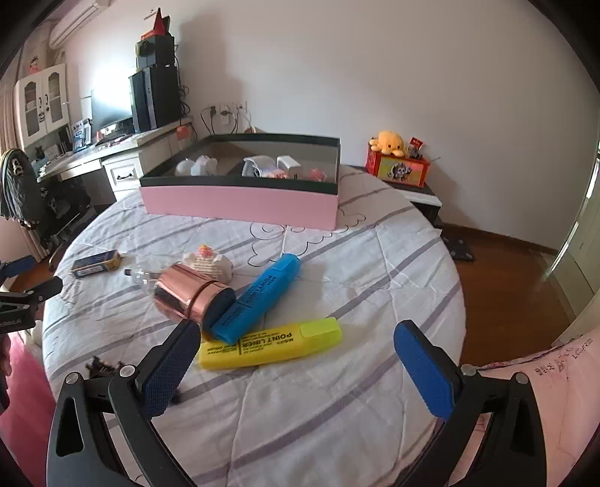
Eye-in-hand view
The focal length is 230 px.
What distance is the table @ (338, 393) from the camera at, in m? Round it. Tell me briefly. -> It's 0.13 meters away.
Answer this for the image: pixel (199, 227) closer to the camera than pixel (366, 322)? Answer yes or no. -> No
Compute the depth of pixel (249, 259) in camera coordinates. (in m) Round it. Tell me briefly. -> The camera is 0.23 meters from pixel (249, 259).
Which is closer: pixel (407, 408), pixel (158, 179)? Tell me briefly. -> The nearer one is pixel (407, 408).
